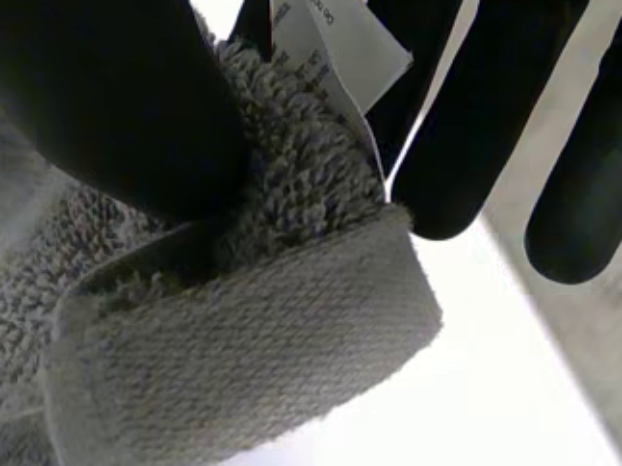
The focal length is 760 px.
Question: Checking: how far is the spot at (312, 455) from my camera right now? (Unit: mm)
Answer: Looks like 375 millimeters.

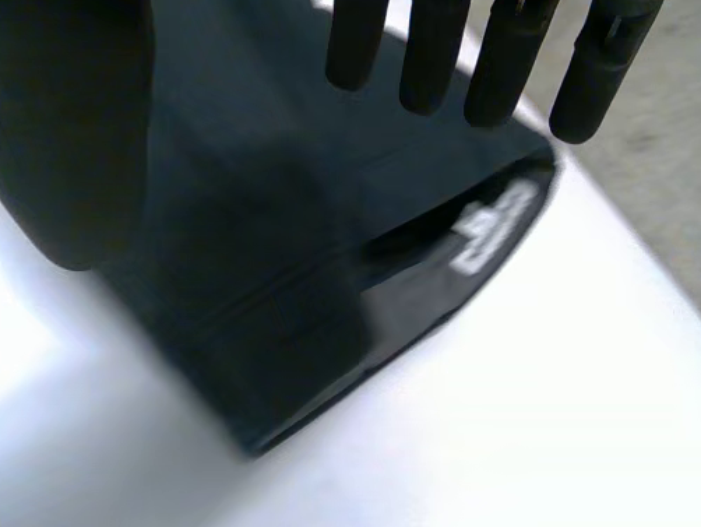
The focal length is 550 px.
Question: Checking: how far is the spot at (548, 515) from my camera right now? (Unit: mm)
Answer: Looks like 318 millimeters.

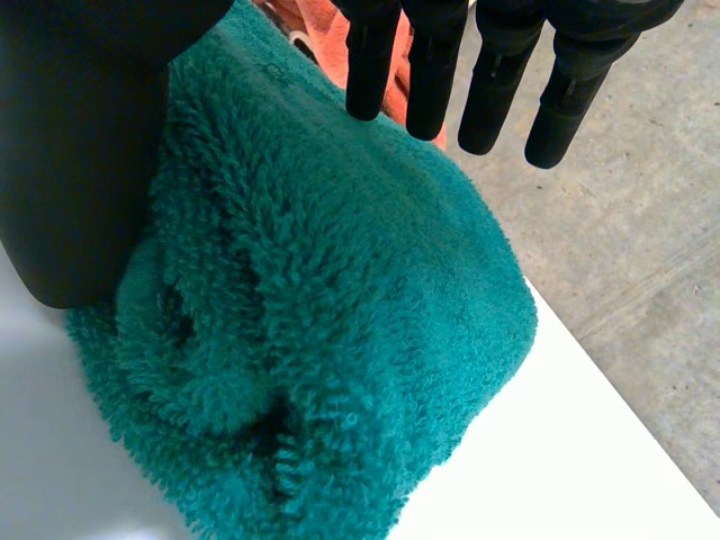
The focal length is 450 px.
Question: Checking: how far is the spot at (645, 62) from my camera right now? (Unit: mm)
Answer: Looks like 616 millimeters.

